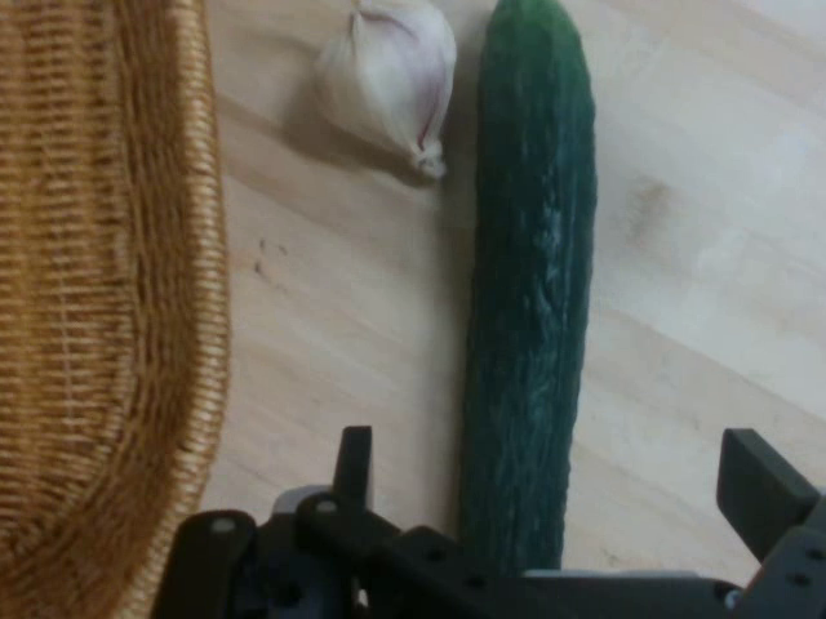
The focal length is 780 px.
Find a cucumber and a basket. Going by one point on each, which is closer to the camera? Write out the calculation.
Cucumber: pixel (534, 168), depth ≈ 24.2 cm
Basket: pixel (112, 261), depth ≈ 26.8 cm
Comparison: 24.2 < 26.8
Closer to the camera: cucumber
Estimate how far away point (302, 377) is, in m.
0.273
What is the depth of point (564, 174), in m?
0.241
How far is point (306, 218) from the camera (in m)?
0.276
